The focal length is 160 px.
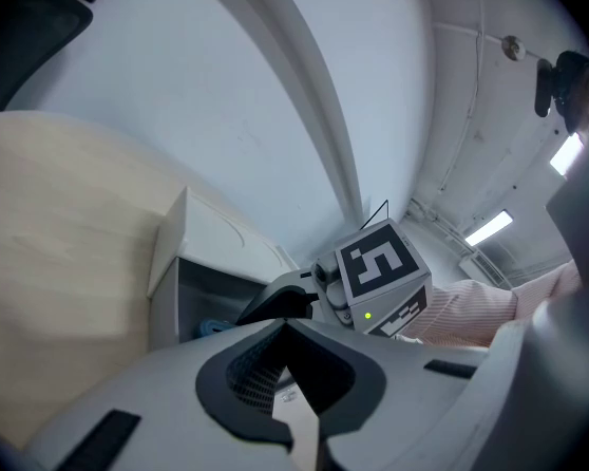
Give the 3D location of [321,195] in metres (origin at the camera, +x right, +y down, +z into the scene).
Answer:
(0.235, -0.345, 1.353)

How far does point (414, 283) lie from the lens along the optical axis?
0.296 feet

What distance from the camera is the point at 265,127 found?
2.291 ft

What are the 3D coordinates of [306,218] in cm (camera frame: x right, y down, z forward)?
(11.1, -15.9, 144.0)

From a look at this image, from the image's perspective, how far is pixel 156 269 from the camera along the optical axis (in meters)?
0.136

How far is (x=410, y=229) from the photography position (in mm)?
3405

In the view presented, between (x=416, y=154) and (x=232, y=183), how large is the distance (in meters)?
2.319

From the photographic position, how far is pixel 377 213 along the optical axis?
1551 mm

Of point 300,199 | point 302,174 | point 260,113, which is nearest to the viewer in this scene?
point 260,113

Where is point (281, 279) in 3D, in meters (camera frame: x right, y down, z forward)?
(-0.017, 0.057, 0.200)

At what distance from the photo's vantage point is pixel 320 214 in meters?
1.542

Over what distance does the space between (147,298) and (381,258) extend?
234 mm

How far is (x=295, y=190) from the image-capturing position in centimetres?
112.5

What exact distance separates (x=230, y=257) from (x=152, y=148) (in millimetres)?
668

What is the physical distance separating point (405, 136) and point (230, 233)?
1.871 meters

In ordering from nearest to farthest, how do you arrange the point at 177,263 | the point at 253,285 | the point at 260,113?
the point at 177,263 < the point at 253,285 < the point at 260,113

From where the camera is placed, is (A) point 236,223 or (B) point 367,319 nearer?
(B) point 367,319

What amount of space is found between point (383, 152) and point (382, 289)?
151.9 cm

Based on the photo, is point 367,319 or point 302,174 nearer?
point 367,319

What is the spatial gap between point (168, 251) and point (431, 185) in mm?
3437

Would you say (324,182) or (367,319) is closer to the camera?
(367,319)

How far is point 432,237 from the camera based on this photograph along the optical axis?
122.69 inches

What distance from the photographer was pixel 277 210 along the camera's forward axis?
1.152 metres
